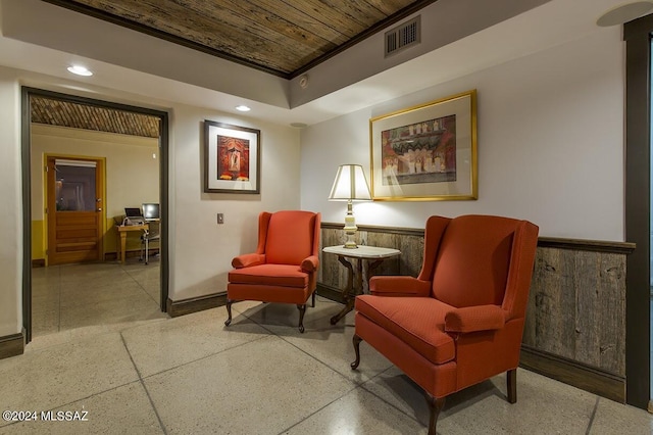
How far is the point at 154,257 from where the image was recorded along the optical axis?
6.30 meters

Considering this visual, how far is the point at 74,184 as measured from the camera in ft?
18.7

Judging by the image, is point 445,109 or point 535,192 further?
point 445,109

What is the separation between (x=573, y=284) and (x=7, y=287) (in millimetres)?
3989

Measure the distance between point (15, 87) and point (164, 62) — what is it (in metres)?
1.09

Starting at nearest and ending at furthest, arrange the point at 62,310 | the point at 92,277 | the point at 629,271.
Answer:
the point at 629,271 < the point at 62,310 < the point at 92,277

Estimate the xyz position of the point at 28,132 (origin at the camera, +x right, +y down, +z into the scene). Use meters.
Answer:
(-2.45, -0.70, 2.41)

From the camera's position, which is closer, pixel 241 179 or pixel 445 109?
pixel 445 109

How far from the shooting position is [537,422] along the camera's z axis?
60.7 inches

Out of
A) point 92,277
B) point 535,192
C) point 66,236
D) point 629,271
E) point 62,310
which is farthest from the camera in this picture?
point 66,236

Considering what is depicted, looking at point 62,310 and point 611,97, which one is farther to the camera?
point 62,310

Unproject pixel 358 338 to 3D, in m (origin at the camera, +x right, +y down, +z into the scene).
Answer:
(0.22, 0.82, 2.00)

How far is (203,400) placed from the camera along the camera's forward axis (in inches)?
67.3

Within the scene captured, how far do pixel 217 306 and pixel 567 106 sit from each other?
3559 millimetres

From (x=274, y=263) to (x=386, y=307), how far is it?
5.54 ft

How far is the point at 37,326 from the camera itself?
274cm

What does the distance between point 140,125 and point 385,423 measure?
604 cm

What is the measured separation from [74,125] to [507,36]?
6.67 metres

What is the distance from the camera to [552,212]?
6.48 ft

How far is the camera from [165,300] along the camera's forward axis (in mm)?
3146

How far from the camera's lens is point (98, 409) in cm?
163

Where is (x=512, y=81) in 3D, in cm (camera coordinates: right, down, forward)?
(135, -99, 214)

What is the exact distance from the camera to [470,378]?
1.48m
